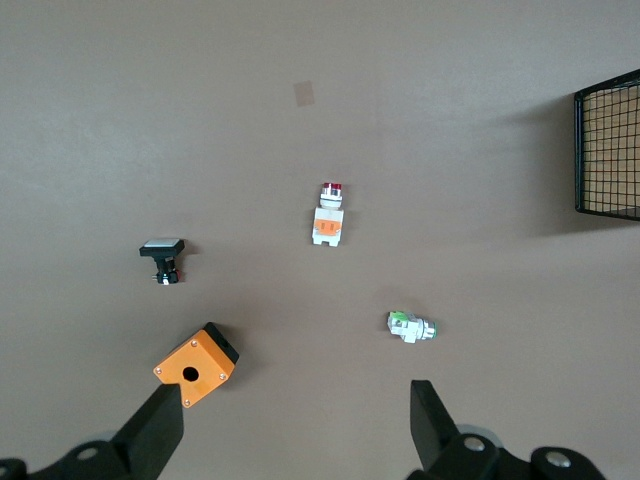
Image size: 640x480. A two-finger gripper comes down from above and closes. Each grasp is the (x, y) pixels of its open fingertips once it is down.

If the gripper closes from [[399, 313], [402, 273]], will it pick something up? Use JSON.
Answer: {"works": false, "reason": "finger_hits_object"}

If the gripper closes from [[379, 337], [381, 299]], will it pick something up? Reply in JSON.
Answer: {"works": false, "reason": "slips"}

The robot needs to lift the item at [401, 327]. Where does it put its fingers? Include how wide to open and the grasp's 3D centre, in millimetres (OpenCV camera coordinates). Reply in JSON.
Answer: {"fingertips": [[384, 328], [437, 323]], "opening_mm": 75, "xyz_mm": [124, 115, 546]}

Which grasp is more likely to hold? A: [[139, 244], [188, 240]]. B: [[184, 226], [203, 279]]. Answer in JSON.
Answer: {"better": "A", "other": "slips"}

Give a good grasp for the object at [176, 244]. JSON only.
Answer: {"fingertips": [[165, 234], [172, 287]]}

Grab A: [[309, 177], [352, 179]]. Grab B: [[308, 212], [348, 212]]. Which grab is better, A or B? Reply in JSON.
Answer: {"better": "B", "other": "slips"}

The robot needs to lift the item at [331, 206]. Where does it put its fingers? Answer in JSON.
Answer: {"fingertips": [[307, 212], [350, 215]]}

